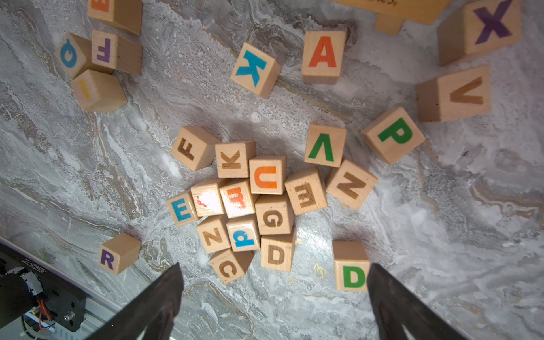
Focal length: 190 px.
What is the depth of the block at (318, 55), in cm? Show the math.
Physical size ≈ 2.9 cm
Opposite edges: (303, 54), (342, 59)
Apparent size = √((342 - 303)² + (59 - 54)²) = 39 px
Depth = focal length · physical size / apparent size = 190 · 2.9 / 39 = 14.1 cm
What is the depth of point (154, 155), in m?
0.224
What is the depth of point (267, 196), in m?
0.185
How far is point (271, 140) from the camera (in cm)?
19.2
